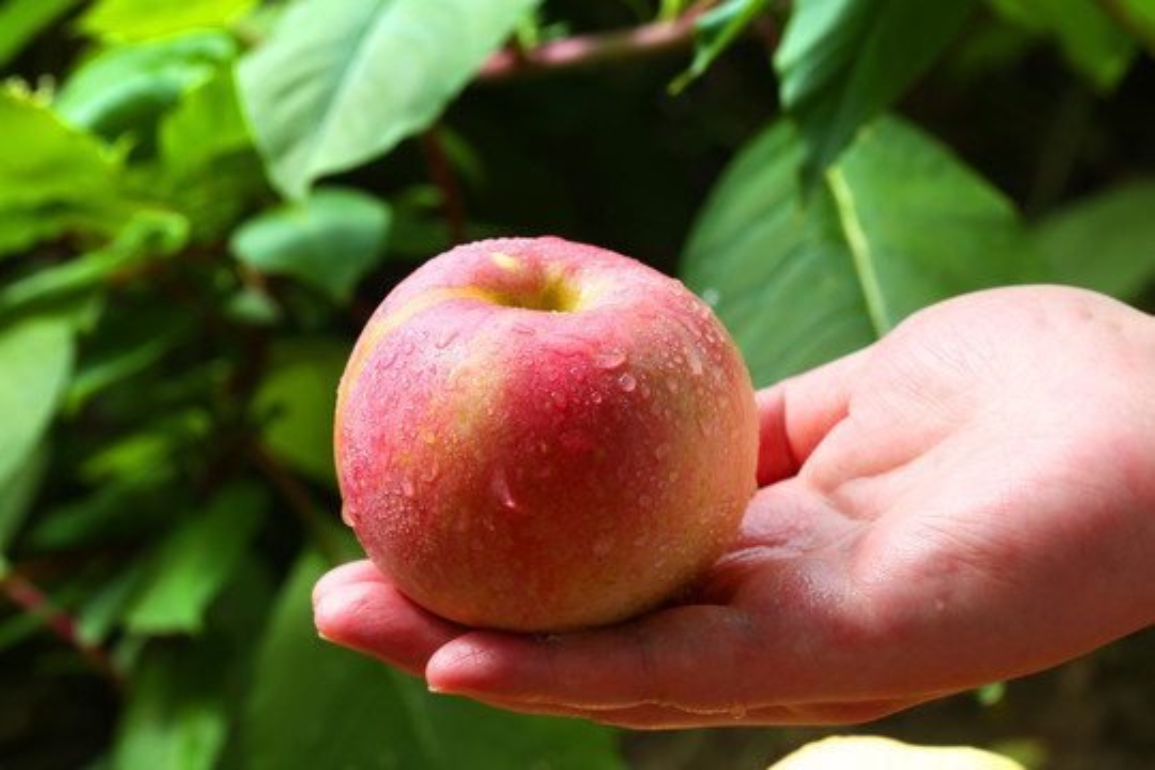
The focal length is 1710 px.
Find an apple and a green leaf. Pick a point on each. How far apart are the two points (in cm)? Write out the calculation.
Apple: pixel (544, 435), depth ≈ 29.5 cm
Green leaf: pixel (845, 247), depth ≈ 42.2 cm
Difference in the image plane ≈ 8.4 cm
Depth difference = 42.2 - 29.5 = 12.7 cm
Distance = √(difference in the image plane² + depth difference²) = √(8.4² + 12.7²) = 15.2 cm
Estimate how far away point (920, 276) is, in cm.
40.9
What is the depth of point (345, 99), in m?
0.395
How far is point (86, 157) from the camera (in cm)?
44.5
